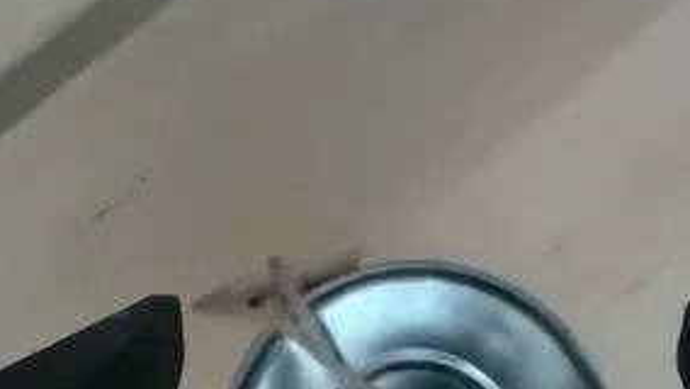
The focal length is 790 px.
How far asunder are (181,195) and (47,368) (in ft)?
0.569

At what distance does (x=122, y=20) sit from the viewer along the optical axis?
112mm

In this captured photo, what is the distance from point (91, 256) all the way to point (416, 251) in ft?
0.336

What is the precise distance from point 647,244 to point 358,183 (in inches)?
3.55

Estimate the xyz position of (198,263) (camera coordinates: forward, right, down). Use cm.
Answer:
(24.6, -4.6, 2.2)

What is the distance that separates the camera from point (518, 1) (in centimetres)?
26.0

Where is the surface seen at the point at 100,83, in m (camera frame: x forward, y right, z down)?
(0.264, -0.082, -0.037)

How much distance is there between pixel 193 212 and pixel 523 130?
108mm

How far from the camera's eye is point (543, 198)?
0.243 meters

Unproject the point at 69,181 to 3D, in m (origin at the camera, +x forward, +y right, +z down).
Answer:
(0.256, -0.089, -0.004)

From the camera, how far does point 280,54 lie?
0.261 metres

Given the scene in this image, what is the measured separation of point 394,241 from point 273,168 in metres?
0.045

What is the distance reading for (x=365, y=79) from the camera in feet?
0.843

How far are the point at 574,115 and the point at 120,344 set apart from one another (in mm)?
193

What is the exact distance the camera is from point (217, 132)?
0.841 ft

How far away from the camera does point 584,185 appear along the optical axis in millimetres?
243

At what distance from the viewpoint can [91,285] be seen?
0.811ft

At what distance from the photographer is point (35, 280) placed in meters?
0.249
